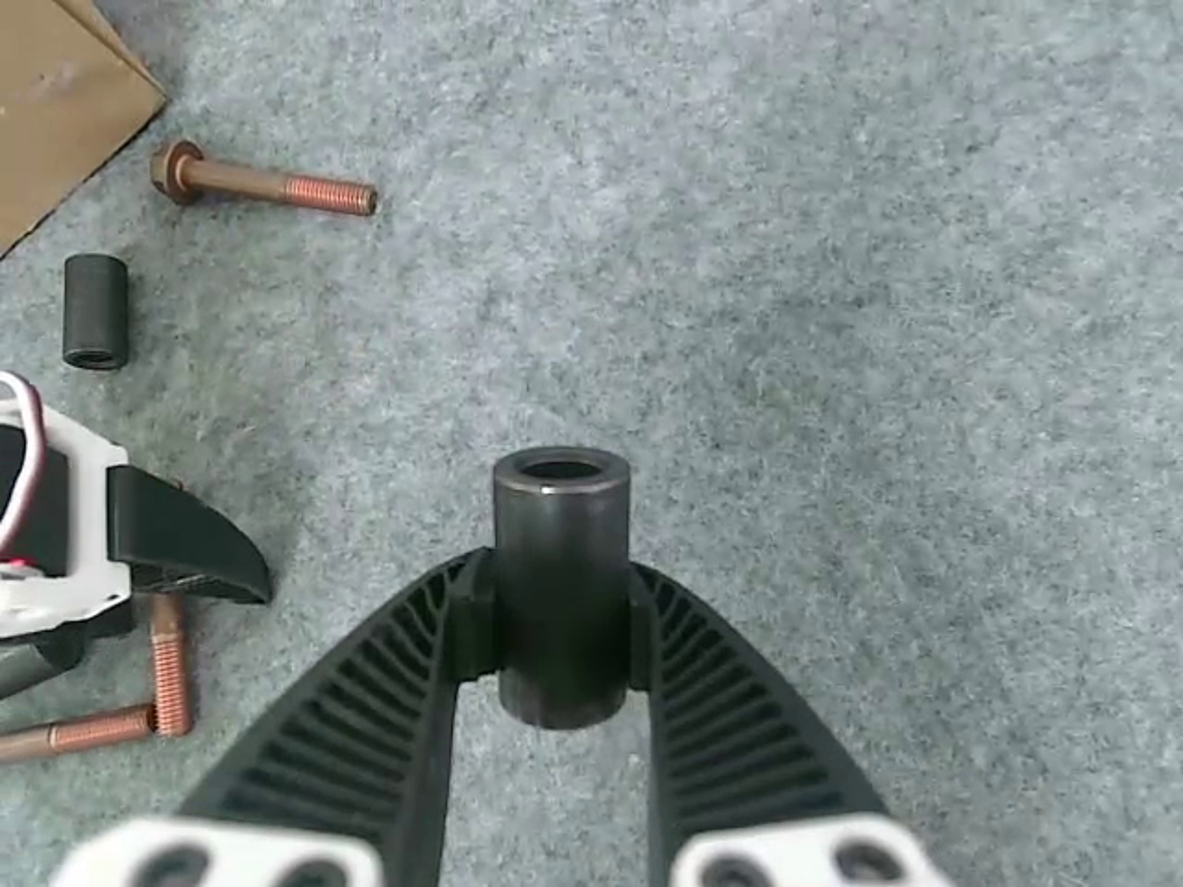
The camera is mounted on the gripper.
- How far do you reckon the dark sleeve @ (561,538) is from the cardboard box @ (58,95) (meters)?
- The dark sleeve @ (561,538) and the cardboard box @ (58,95) sit about 0.253 meters from each other.
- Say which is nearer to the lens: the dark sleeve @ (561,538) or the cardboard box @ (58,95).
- Measured from the camera, the closer of the dark sleeve @ (561,538) and the cardboard box @ (58,95) is the dark sleeve.
